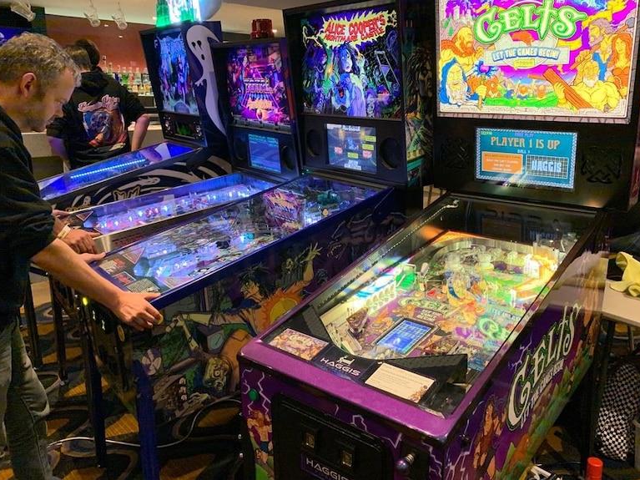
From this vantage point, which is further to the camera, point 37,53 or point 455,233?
point 455,233

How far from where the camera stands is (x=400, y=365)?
4.13ft

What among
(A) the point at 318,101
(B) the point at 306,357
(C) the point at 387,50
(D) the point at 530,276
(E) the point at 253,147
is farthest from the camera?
(E) the point at 253,147

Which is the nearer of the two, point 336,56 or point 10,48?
point 10,48

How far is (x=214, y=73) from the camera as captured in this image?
3070 millimetres

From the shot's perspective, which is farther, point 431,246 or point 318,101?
point 318,101

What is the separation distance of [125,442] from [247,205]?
1.20m

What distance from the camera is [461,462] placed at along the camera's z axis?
1108 millimetres

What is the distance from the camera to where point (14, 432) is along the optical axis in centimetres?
179

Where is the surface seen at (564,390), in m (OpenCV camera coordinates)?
(0.83, 0.51, 1.80)

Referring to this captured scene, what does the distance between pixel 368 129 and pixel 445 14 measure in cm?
58

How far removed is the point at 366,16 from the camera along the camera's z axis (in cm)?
210

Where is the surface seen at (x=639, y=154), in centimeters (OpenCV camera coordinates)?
(99, -27, 164)

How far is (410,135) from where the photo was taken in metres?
2.14

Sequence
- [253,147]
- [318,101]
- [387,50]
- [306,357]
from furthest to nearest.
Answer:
[253,147]
[318,101]
[387,50]
[306,357]

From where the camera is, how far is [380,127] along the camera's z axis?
2220 millimetres

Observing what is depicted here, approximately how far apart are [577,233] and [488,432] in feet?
2.97

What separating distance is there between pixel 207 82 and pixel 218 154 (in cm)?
45

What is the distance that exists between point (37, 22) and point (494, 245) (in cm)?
725

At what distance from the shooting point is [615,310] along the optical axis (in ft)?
6.11

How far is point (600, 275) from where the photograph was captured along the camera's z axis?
1829 millimetres

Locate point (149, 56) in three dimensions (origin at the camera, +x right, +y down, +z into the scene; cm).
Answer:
(-118, -127, 369)

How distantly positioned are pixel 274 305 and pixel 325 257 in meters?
0.30
